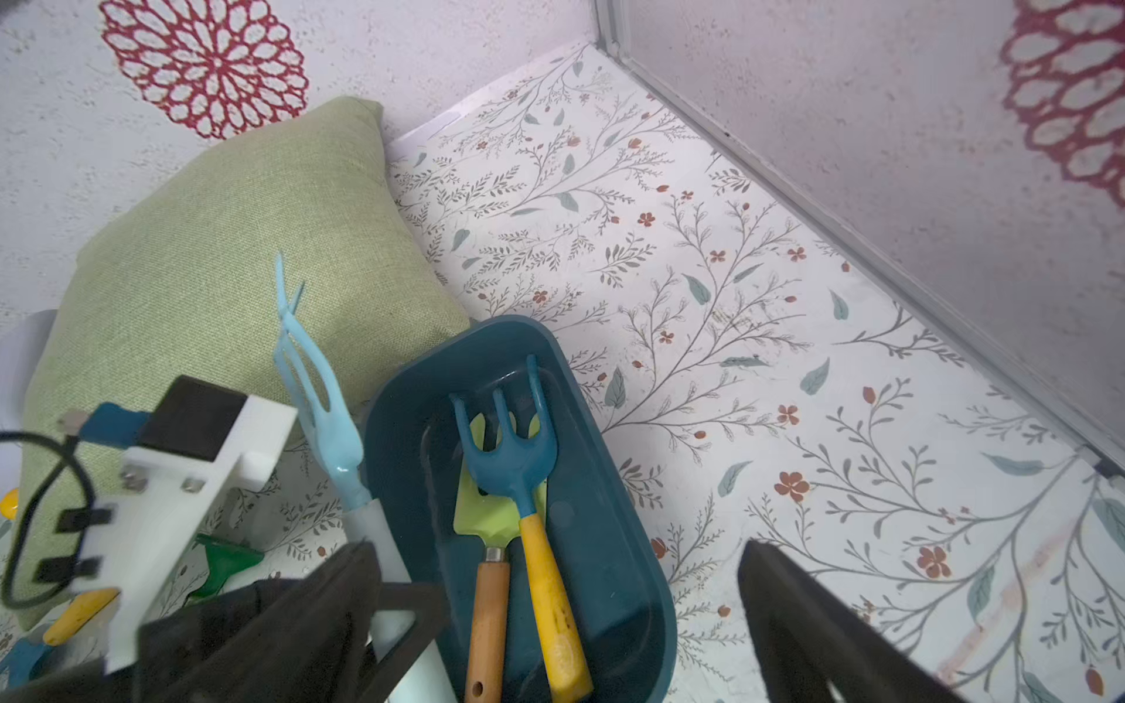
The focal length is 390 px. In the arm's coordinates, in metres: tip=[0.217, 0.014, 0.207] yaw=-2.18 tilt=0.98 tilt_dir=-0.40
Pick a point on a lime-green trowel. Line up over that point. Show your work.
Lime-green trowel: pixel (486, 516)
Where the gripper would land: (642, 570)
Error right in the picture ≈ -0.112 m
Error up in the picture ≈ 0.031 m
Picture right, in the arm's axes = (cos(yaw), sin(yaw)) = (cos(-2.18), sin(-2.18)) = (-0.572, -0.820)
Picture up, in the arm's axes = (-sin(yaw), cos(yaw)) = (0.820, -0.572)
Move = error right × picture right + error up × picture up = -0.112 × (-0.572, -0.820) + 0.031 × (0.820, -0.572) = (0.089, 0.074) m
New position = tip + move = (0.217, 0.014) + (0.089, 0.074) = (0.306, 0.088) m
Distance to move = √(0.089² + 0.074²) = 0.116 m
Lined up to begin with (within 0.02 m)? 0.116 ≥ 0.02, so no
